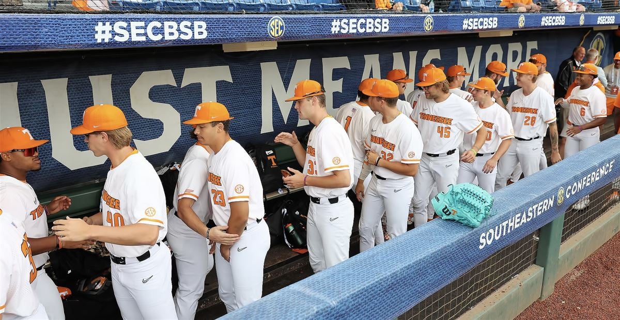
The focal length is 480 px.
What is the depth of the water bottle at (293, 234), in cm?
437.9
